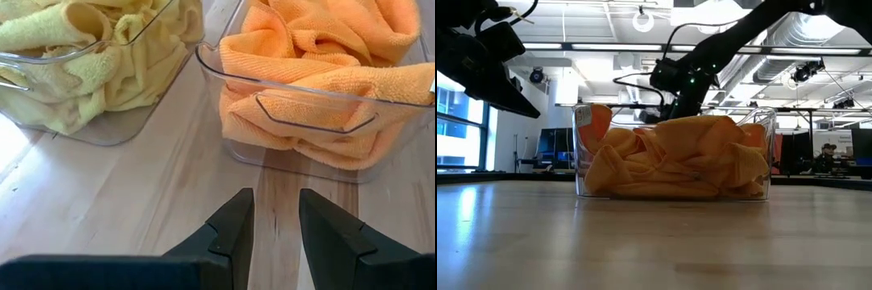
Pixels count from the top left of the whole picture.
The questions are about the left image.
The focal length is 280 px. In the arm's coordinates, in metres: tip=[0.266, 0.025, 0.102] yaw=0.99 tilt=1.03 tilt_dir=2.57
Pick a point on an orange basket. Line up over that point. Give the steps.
Orange basket: pixel (329, 111)
Where the gripper would land: (270, 279)
Offset right in the image ≈ 0.032 m
Offset up in the image ≈ 0.064 m
Image right, in the arm's axes = (cos(yaw), sin(yaw)) = (cos(0.99), sin(0.99)) = (0.549, 0.836)
Image up, in the arm's axes = (-sin(yaw), cos(yaw)) = (-0.836, 0.549)
Move = offset right · image right + offset up · image up = 0.032 · (0.549, 0.836) + 0.064 · (-0.836, 0.549) = (-0.036, 0.062) m
Target = tip + move = (0.266, 0.025) + (-0.036, 0.062) = (0.230, 0.087) m
Length of the move = √((-0.036)² + 0.062²) = 0.072 m
Lined up to begin with (within 0.02 m)? 0.072 ≥ 0.02, so no
